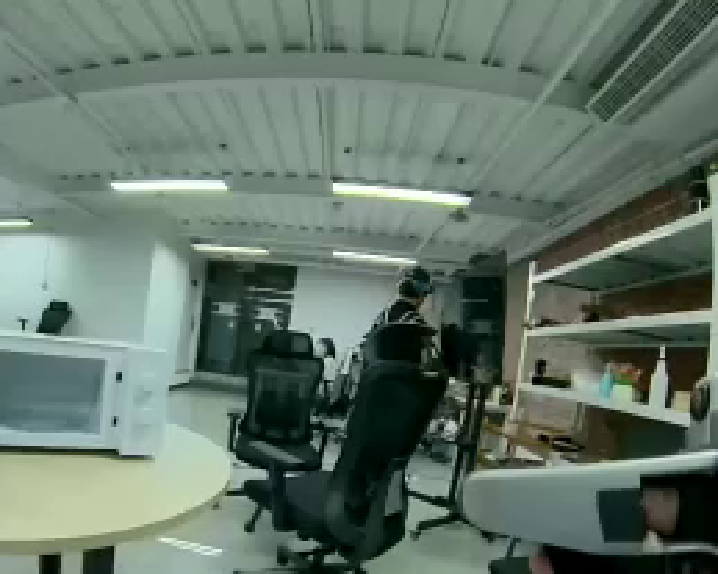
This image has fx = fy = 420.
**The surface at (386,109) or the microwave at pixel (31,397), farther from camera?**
The surface at (386,109)

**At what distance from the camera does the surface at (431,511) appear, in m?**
Approx. 2.832 m

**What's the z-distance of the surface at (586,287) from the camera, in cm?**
Approx. 342.5 cm

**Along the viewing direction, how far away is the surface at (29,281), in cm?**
Approx. 427.8 cm

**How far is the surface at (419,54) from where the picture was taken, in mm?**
Approx. 2632 mm

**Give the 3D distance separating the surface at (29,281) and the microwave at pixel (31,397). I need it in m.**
Approx. 4.931 m

